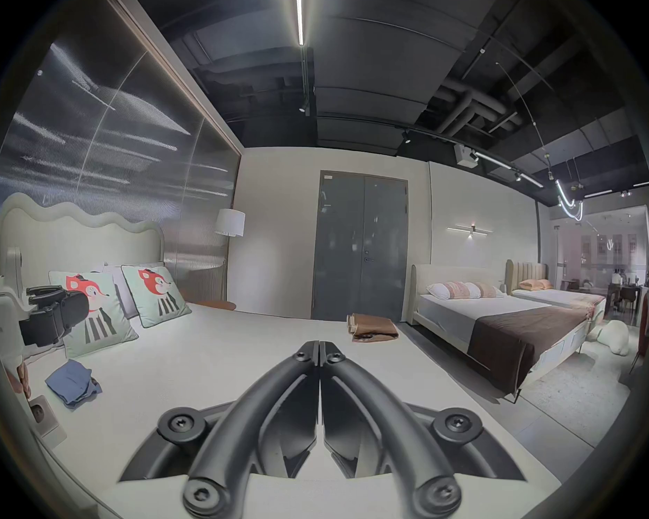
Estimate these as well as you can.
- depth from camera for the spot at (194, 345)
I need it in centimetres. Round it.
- 74 centimeters.
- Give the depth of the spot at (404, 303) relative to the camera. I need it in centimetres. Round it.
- 296 centimeters.
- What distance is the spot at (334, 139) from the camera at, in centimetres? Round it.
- 272 centimeters.
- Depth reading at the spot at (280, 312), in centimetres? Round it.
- 293 centimeters.
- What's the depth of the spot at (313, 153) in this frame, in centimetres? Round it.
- 294 centimeters.
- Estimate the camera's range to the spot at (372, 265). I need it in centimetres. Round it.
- 296 centimeters.
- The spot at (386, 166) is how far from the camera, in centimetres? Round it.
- 295 centimeters.
